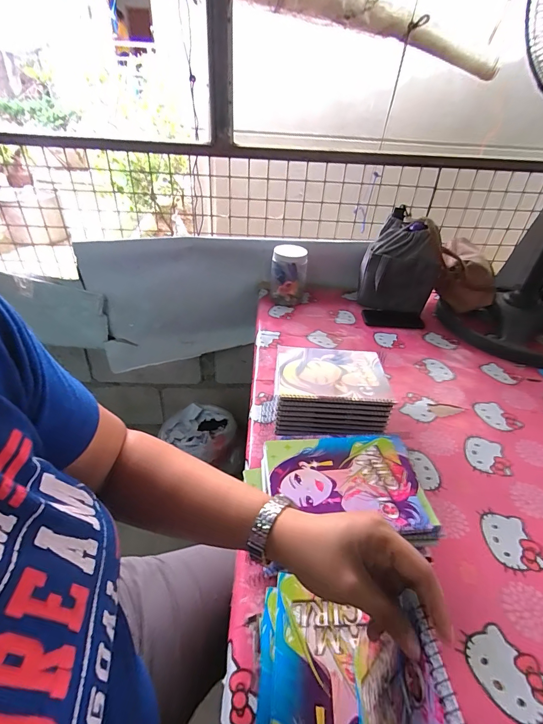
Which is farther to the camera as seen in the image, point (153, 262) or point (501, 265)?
point (501, 265)

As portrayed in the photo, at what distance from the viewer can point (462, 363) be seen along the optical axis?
85.9 cm

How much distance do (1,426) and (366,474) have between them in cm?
43.9

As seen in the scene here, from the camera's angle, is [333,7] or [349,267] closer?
[349,267]

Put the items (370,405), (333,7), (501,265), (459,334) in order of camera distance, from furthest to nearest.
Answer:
(333,7) → (501,265) → (459,334) → (370,405)

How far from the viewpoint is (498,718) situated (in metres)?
0.370

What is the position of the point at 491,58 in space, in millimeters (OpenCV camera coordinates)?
(1082, -1499, 1675)

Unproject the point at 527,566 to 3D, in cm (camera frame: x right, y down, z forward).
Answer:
(34.4, 27.4, 48.7)

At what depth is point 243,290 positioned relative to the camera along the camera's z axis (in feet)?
3.690

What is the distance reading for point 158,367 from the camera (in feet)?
4.159

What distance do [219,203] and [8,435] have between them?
950 mm

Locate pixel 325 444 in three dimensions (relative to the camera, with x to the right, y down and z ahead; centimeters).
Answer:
(8.3, 12.5, 54.7)

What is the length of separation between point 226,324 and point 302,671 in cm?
94.7

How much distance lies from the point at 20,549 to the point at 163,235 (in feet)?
3.230

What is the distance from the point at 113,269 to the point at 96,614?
98.5cm

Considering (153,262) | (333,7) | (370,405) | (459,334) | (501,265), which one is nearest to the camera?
(370,405)

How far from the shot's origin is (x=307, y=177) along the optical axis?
976 millimetres

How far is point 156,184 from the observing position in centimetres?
96.5

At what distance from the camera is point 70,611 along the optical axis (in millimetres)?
217

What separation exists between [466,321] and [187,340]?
34.11 inches

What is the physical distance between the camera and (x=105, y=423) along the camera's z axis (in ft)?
1.185

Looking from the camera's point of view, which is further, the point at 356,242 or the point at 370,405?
the point at 356,242

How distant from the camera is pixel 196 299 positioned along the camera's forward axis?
3.689 feet
